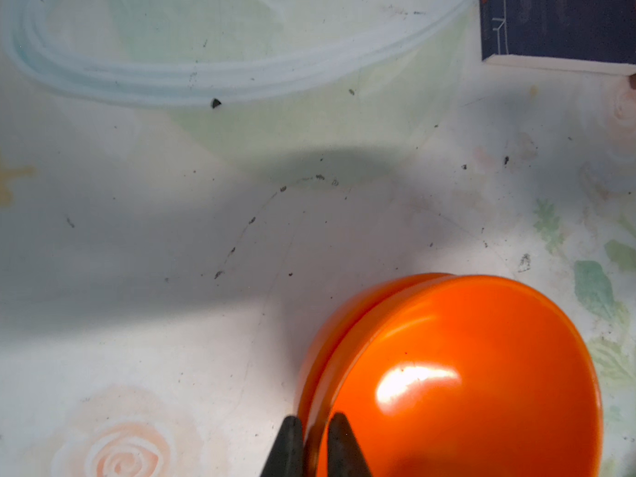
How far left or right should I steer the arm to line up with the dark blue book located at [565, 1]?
15.9 cm right.
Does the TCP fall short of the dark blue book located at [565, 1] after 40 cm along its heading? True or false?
False.
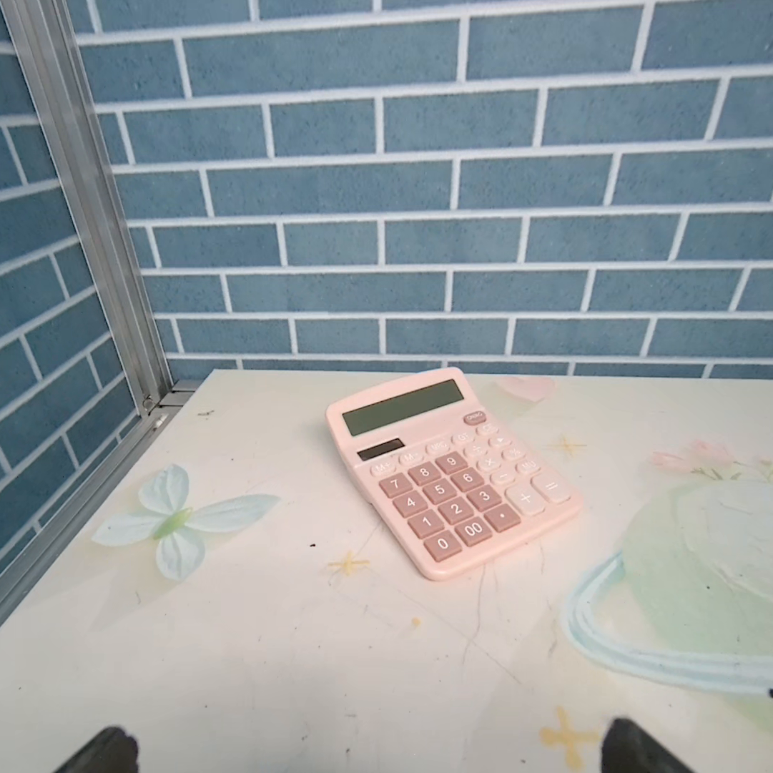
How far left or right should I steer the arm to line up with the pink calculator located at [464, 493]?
6.0 cm right.
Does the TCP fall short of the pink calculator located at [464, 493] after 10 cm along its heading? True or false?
True.
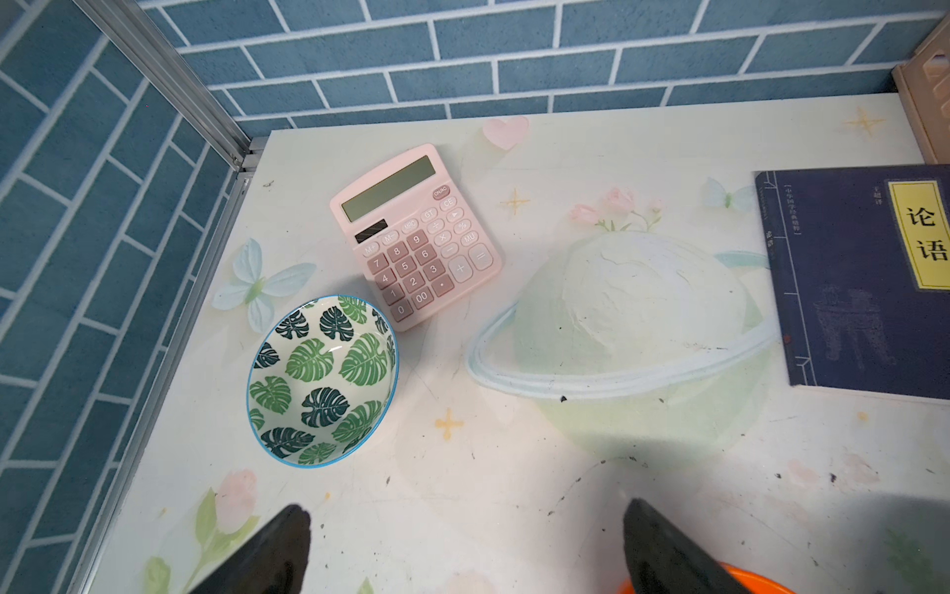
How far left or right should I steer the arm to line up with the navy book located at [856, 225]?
32.1 cm right.
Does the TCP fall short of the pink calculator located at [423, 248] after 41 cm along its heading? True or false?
False.
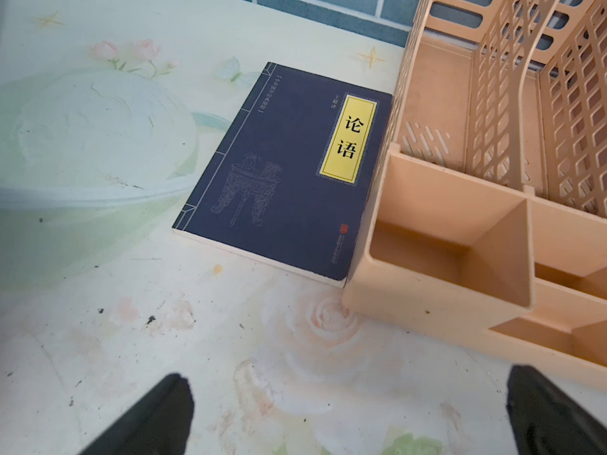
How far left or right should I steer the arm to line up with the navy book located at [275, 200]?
5.4 cm left.
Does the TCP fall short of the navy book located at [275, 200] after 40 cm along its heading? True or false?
False.
